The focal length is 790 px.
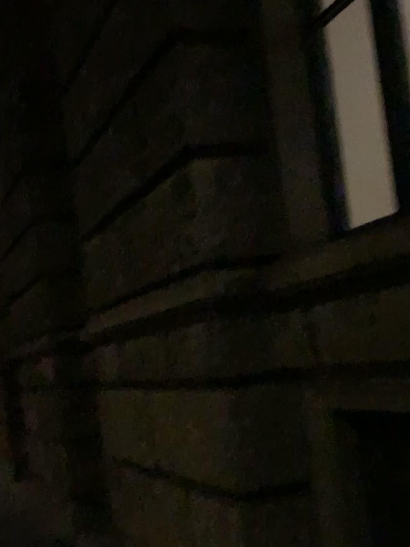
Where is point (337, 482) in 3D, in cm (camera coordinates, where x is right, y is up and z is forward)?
(57, -90, 338)

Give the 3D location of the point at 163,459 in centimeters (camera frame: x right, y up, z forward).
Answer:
(-22, -100, 418)

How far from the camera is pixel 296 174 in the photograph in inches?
143

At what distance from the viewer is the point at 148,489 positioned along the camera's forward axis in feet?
14.7

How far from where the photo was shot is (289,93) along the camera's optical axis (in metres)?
3.66

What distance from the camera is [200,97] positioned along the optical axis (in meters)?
3.53

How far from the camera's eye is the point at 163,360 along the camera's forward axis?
399 cm

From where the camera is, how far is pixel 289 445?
11.3ft

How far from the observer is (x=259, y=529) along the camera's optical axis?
3.43 meters

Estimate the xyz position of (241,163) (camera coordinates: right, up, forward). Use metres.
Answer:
(0.16, 0.49, 3.58)

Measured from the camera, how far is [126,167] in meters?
4.34

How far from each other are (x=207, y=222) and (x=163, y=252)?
0.48 meters

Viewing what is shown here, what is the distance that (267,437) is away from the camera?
11.2 ft
